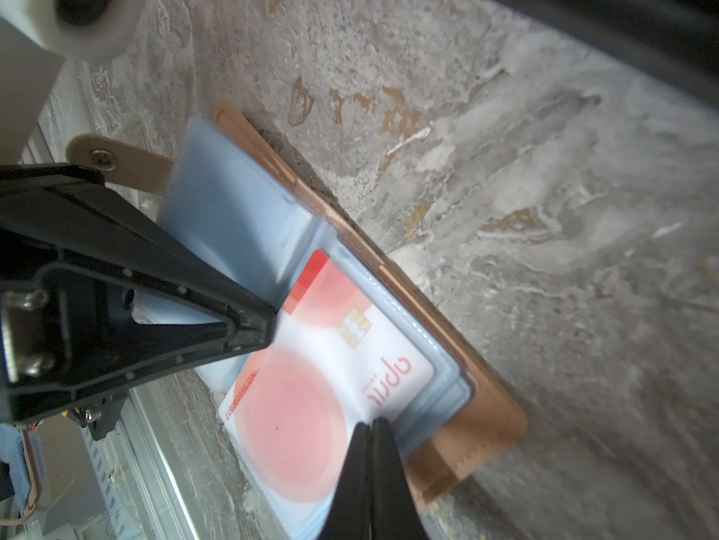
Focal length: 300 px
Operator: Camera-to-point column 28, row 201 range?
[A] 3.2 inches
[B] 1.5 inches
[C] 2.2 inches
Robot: [A] 3.2 inches
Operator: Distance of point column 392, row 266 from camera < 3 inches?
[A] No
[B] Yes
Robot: [A] No
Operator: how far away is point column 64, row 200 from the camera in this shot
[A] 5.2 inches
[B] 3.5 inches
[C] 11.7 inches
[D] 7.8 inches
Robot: [B] 3.5 inches
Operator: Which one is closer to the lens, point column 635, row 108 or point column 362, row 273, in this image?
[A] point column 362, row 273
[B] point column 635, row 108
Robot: [B] point column 635, row 108
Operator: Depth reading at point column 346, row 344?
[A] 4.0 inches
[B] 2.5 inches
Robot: [A] 4.0 inches
